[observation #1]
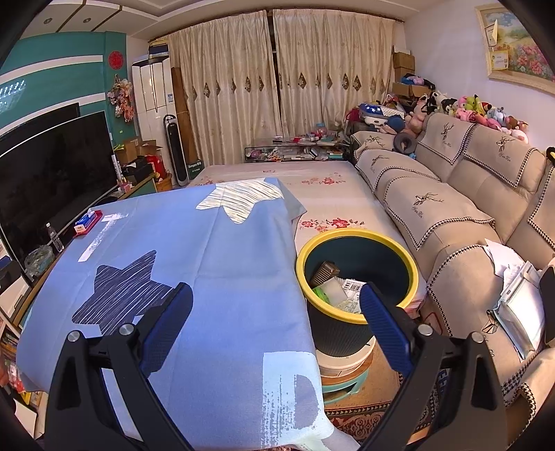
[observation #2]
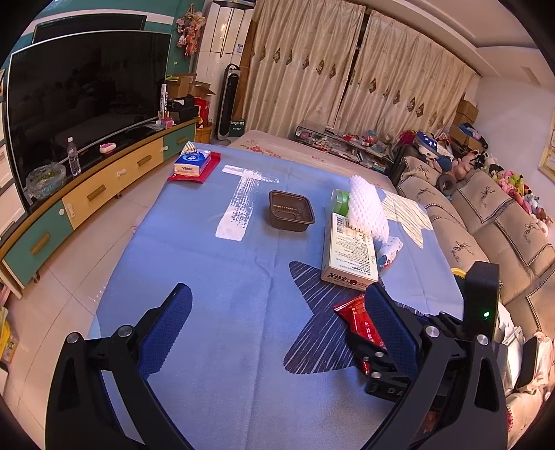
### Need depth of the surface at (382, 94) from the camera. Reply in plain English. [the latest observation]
Estimated at 214 cm.

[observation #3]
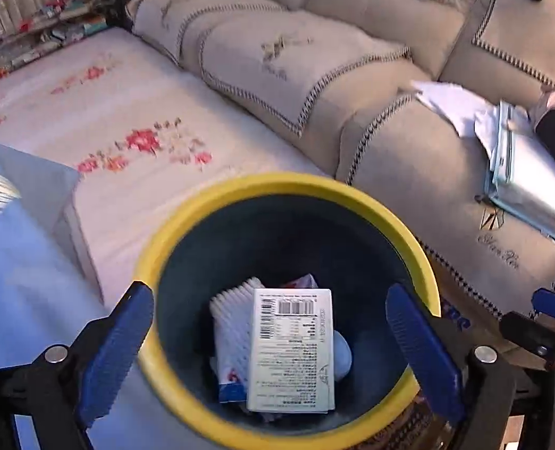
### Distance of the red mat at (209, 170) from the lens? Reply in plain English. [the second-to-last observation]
Its depth is about 40 cm.

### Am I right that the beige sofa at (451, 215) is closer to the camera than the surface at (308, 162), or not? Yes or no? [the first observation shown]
yes

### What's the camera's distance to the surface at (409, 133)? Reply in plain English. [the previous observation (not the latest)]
Somewhere near 215 cm.

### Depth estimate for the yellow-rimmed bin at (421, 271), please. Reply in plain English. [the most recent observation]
I'd estimate 25 cm.

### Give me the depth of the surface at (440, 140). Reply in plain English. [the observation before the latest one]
Approximately 200 cm.

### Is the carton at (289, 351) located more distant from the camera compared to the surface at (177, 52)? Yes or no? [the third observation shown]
no

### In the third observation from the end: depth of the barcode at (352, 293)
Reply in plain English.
41 cm or so.

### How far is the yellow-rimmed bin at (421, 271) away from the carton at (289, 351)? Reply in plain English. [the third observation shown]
About 14 cm apart.

